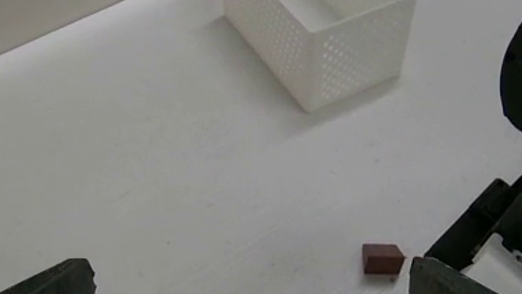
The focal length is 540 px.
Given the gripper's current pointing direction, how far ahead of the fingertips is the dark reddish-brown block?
0.158 metres.
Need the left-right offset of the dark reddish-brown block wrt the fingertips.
0.099 metres to the right.
